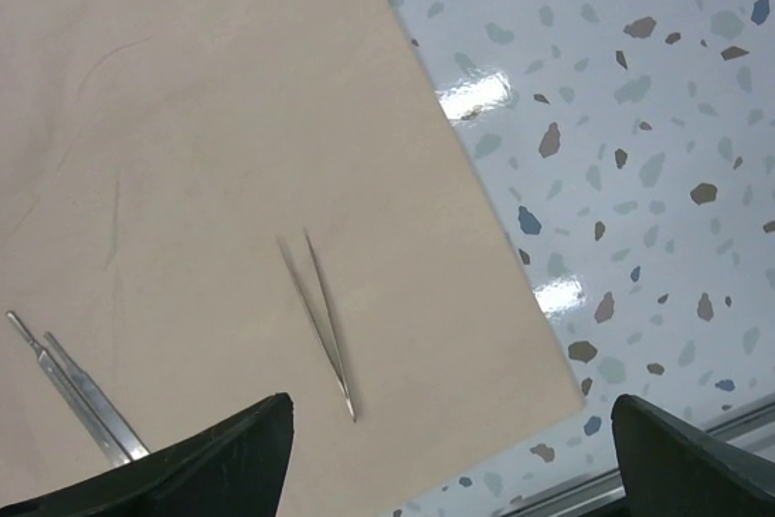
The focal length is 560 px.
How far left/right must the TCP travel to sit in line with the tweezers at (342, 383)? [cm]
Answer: 7.8 to the left
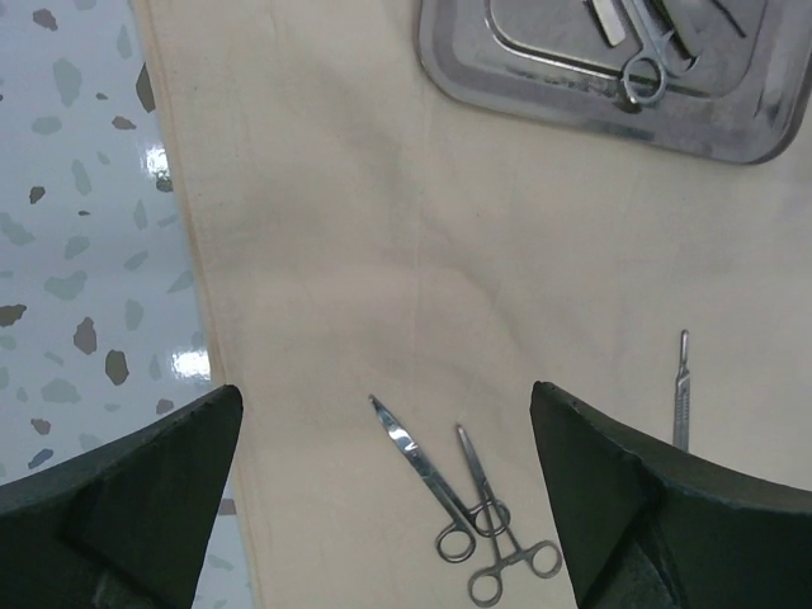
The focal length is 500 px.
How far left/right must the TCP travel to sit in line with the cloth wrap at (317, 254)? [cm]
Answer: 4.6 to the left
